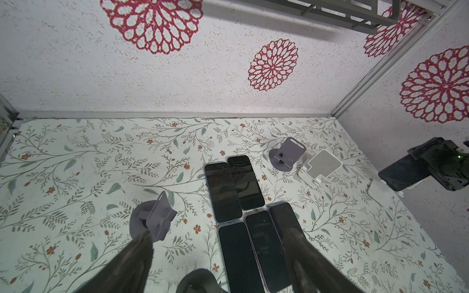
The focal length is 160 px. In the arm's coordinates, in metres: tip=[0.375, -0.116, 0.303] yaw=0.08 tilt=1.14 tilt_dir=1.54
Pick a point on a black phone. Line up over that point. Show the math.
Black phone: at (250, 194)
Where the gripper would land: (184, 269)
Offset right in the picture ≈ 0.153 m
Offset up in the picture ≈ 0.152 m
Picture right, in the arm's axes = (cos(yaw), sin(yaw)) = (cos(0.08), sin(0.08)) = (0.997, 0.080)
Picture up, in the arm's axes = (-sin(yaw), cos(yaw)) = (-0.080, 0.997)
Move = offset right · picture right + offset up · picture up = 0.153 · (0.997, 0.080) + 0.152 · (-0.080, 0.997) = (0.140, 0.164) m
Goal = tip + move = (0.375, -0.116) + (0.140, 0.164) = (0.515, 0.048) m
Distance to move = √(0.140² + 0.164²) = 0.216 m
Already lined up (within 0.02 m)? 0.216 ≥ 0.02, so no
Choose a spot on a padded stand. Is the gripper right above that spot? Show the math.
Padded stand: at (152, 216)
Where the gripper would land: (184, 269)
Offset right in the picture ≈ -0.067 m
Offset up in the picture ≈ 0.063 m
Picture right, in the arm's axes = (cos(yaw), sin(yaw)) = (cos(0.08), sin(0.08)) = (0.997, 0.080)
Picture up, in the arm's axes = (-sin(yaw), cos(yaw)) = (-0.080, 0.997)
Move = offset right · picture right + offset up · picture up = -0.067 · (0.997, 0.080) + 0.063 · (-0.080, 0.997) = (-0.072, 0.057) m
Goal = tip + move = (0.375, -0.116) + (-0.072, 0.057) = (0.303, -0.059) m
Distance to move = √((-0.072)² + 0.057²) = 0.092 m
Lined up (within 0.02 m)? 0.092 ≥ 0.02, so no
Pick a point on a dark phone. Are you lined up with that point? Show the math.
Dark phone: at (245, 282)
Where the gripper would land: (184, 269)
Offset right in the picture ≈ 0.122 m
Offset up in the picture ≈ -0.021 m
Picture right, in the arm's axes = (cos(yaw), sin(yaw)) = (cos(0.08), sin(0.08)) = (0.997, 0.080)
Picture up, in the arm's axes = (-sin(yaw), cos(yaw)) = (-0.080, 0.997)
Move = offset right · picture right + offset up · picture up = 0.122 · (0.997, 0.080) + (-0.021) · (-0.080, 0.997) = (0.123, -0.011) m
Goal = tip + move = (0.375, -0.116) + (0.123, -0.011) = (0.498, -0.127) m
Distance to move = √(0.123² + (-0.011)²) = 0.123 m
Lined up (within 0.02 m)? 0.123 ≥ 0.02, so no
